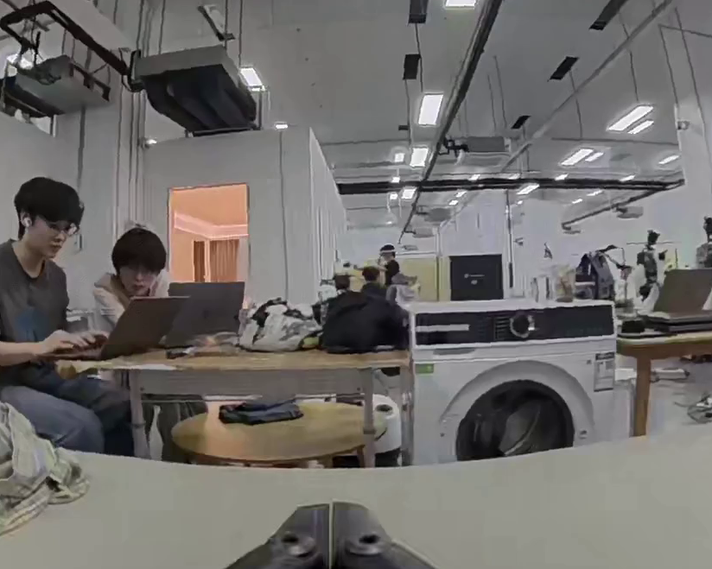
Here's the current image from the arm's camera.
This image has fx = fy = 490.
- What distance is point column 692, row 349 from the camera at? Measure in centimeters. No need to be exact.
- Around 122cm
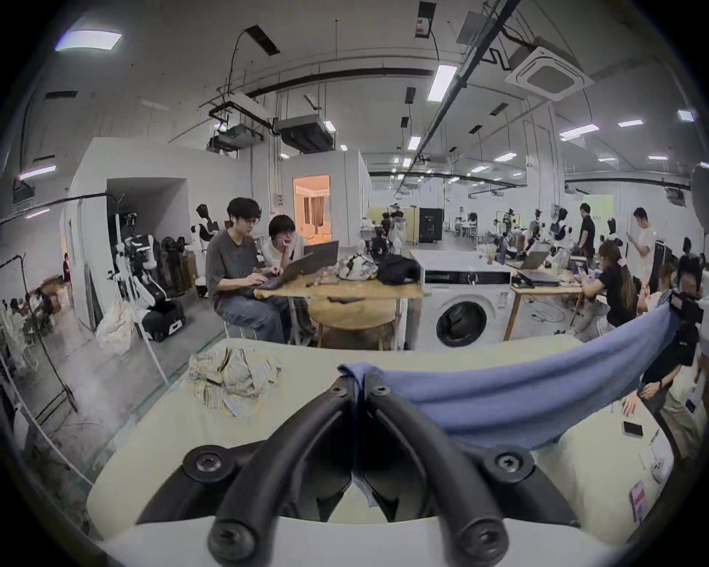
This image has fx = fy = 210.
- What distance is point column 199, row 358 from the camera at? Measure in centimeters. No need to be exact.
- Around 61cm
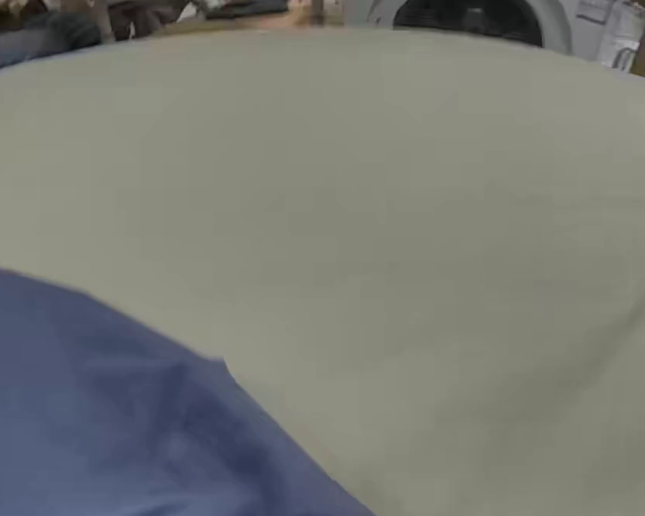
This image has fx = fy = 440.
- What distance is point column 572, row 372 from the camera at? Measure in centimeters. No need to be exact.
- Around 15cm
